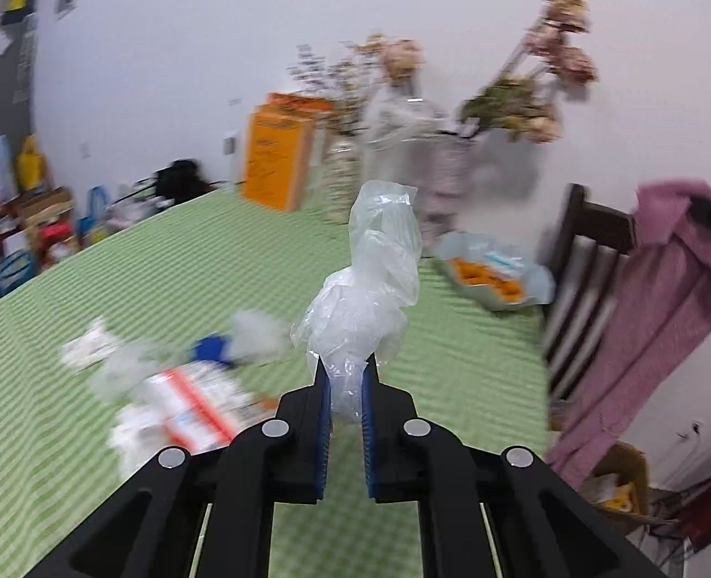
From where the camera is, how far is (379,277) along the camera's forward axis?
124 millimetres

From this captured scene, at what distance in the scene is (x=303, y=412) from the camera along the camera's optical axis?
90 millimetres

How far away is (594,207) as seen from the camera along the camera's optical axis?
48.6 centimetres

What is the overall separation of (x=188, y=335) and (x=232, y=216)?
1.218ft

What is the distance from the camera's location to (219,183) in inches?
37.53

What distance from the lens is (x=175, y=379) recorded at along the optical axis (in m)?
0.261

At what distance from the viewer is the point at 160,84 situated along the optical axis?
0.868m

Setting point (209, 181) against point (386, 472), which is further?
point (209, 181)

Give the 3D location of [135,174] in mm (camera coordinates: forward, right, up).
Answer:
(1114, -904, 468)

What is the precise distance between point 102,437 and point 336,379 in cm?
29.1

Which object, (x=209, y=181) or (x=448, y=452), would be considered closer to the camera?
(x=448, y=452)

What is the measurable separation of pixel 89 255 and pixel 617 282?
101.0cm

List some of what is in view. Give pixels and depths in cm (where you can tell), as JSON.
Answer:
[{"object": "tabletop", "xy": [141, 262], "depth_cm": 47.9}, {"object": "crumpled clear plastic bag", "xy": [368, 290]}]

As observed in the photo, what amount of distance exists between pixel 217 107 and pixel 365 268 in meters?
0.971

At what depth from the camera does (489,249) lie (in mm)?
605

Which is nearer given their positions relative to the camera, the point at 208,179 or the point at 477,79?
the point at 477,79

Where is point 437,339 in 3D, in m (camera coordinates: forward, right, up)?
(0.445, 0.112, -0.069)

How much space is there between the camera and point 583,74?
429mm
